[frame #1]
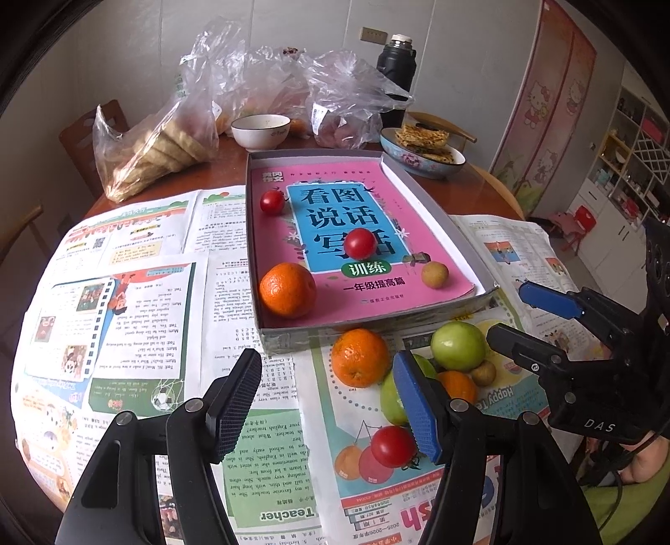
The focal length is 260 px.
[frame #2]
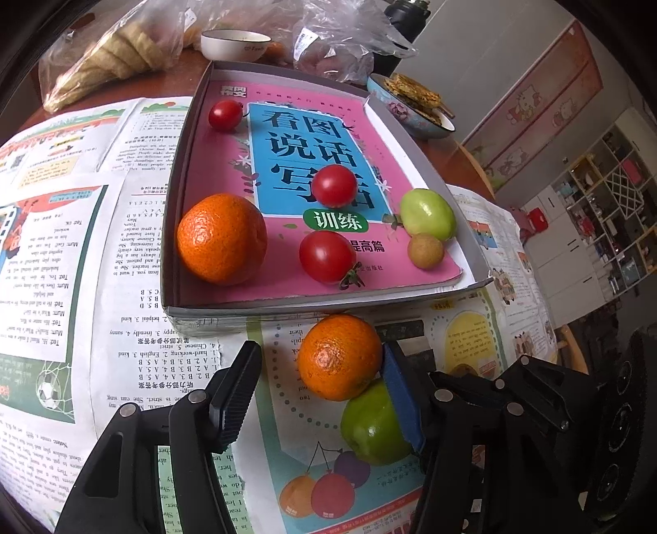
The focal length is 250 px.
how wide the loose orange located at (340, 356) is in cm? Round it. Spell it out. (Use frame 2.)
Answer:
Four centimetres
